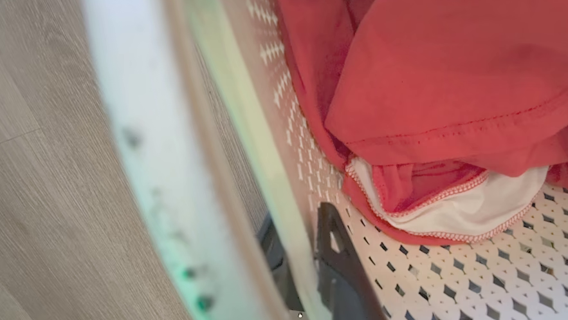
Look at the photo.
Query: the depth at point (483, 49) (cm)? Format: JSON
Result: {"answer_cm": 11.2}
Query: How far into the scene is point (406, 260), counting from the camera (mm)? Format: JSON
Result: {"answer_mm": 162}
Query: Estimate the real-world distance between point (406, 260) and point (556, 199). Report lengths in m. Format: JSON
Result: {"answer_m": 0.101}
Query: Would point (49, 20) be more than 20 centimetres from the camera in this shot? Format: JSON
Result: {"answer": true}
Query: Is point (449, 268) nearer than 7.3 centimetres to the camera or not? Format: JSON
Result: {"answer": false}
